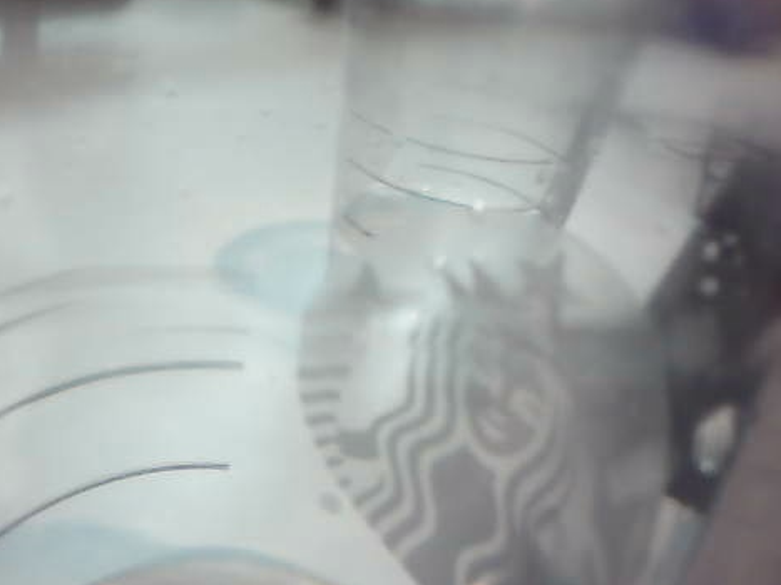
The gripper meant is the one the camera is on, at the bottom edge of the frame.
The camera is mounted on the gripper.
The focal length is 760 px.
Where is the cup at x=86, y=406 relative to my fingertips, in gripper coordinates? 2.0 inches to the left, 2.4 inches down, 4.0 inches forward
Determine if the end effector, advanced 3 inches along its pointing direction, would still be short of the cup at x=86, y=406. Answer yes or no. Yes
